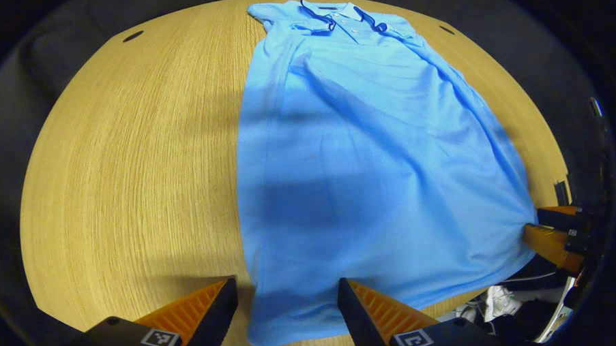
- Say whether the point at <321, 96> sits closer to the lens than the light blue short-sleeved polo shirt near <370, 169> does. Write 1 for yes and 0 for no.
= 0
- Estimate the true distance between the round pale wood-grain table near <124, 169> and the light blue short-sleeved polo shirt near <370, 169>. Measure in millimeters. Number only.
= 224
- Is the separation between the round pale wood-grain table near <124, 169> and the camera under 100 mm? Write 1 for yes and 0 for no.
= 0
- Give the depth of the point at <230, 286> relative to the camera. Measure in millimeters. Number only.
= 123
